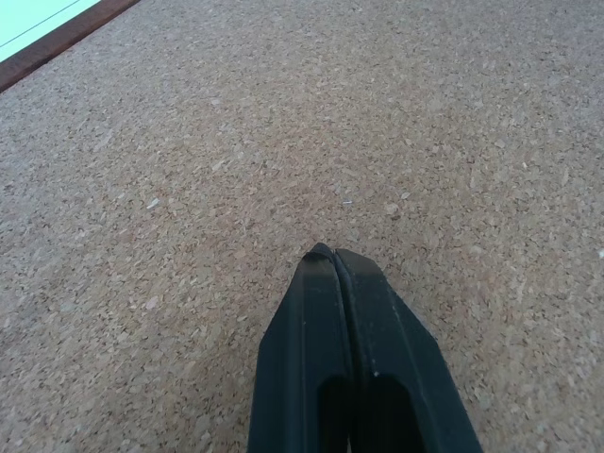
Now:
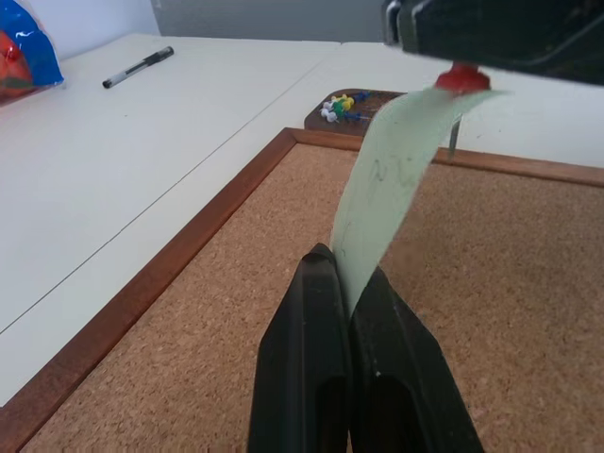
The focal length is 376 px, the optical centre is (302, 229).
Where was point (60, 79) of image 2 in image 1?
out of view
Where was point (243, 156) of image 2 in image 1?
out of view
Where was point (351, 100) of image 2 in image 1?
out of view
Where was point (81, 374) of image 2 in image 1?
[34, 63]
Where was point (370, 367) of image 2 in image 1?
on the gripper
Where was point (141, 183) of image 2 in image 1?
out of view
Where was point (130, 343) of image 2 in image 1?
[74, 49]
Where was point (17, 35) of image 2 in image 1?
out of view
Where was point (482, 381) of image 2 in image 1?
[334, 70]
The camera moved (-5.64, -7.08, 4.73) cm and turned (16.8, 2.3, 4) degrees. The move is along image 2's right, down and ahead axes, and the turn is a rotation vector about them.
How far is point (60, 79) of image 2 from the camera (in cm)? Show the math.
In image 1: out of view, so can't triangulate
Depth ~ 46.9 cm
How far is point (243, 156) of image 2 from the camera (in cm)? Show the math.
In image 1: out of view, so can't triangulate
Depth ~ 28.4 cm
